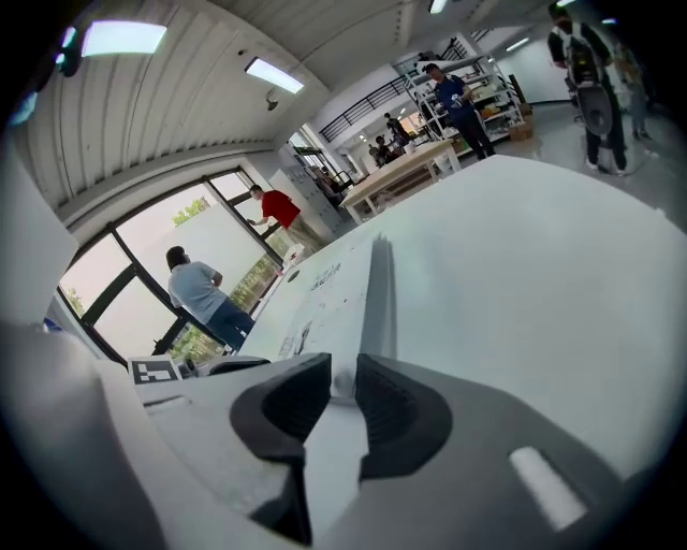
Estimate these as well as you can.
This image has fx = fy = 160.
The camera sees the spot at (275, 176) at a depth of 9 ft.
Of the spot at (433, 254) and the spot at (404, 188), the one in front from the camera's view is the spot at (433, 254).
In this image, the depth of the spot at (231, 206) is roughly 8 ft.
